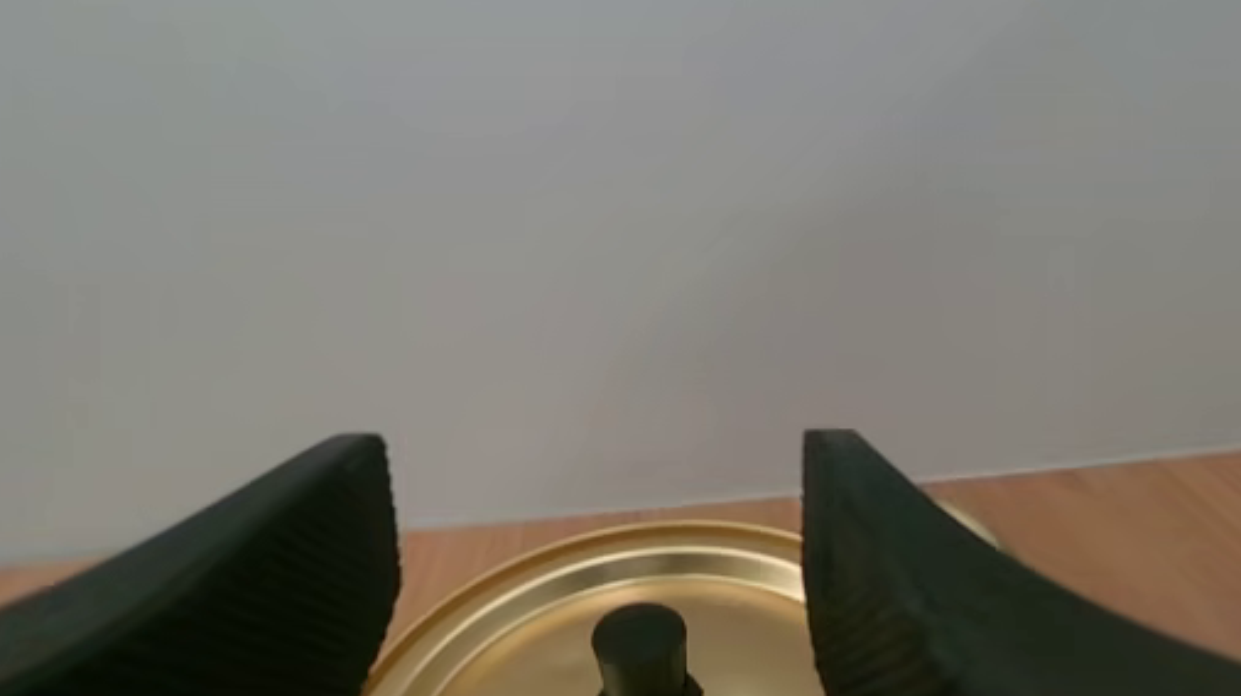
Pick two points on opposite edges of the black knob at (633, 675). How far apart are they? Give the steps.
Actual size ≈ 2.1 cm
Edges: (603, 677), (688, 674)
Size in the image = √((688 − 603)² + (677 − 674)²) = 85 px
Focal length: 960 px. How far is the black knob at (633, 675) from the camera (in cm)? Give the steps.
Distance from the camera = focal length × actual size ÷ size in the image = 960 × 2.1 ÷ 85 = 23.7 cm
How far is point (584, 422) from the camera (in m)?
0.436
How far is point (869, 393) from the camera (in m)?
0.443
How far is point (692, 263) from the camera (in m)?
0.416
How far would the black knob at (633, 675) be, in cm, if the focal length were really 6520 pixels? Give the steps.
Distance from the camera = focal length × actual size ÷ size in the image = 6520 × 2.1 ÷ 85 = 161.1 cm
